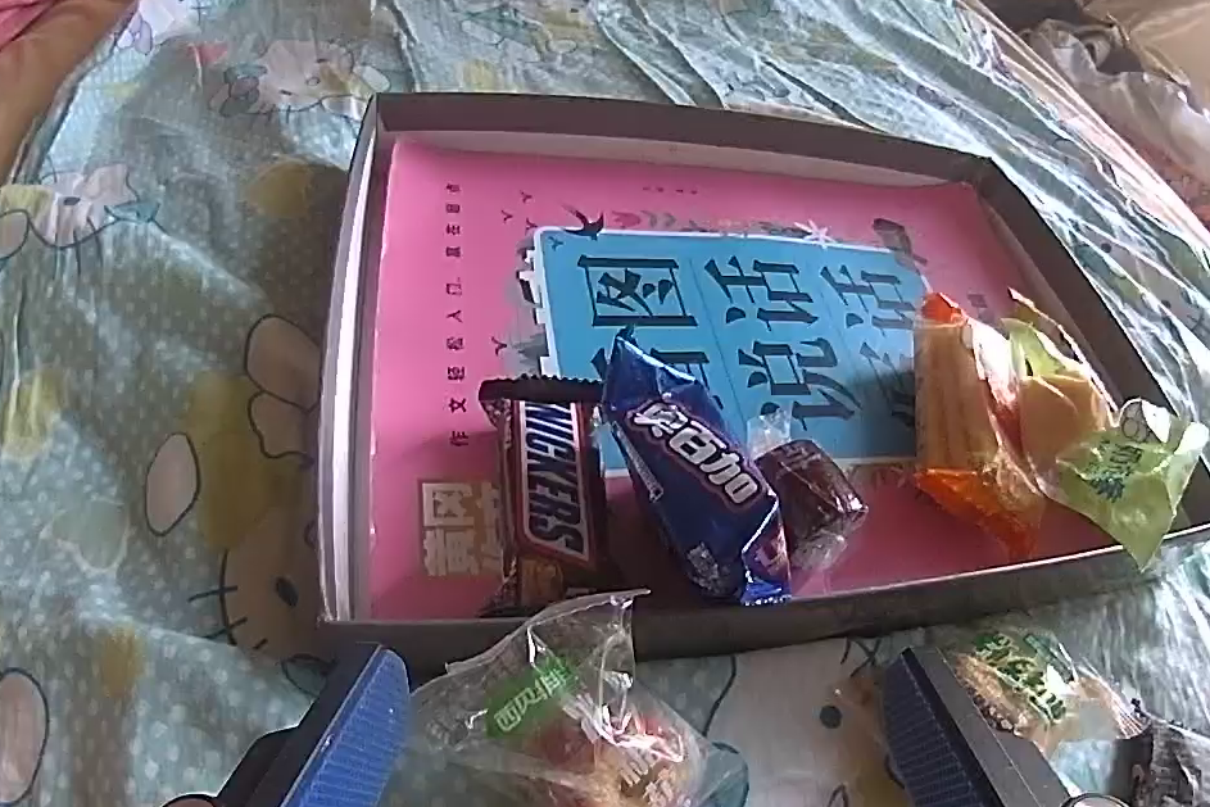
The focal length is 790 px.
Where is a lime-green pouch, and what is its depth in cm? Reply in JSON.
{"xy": [1125, 474], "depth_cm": 23.0}
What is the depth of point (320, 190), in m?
0.278
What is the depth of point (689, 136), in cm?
33.2
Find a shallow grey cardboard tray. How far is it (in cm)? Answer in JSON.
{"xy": [345, 365], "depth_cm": 21.5}
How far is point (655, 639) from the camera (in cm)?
18.2
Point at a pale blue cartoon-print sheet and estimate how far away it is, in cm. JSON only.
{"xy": [67, 467], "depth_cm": 19.5}
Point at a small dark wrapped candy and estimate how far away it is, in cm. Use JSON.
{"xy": [814, 497], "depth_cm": 21.0}
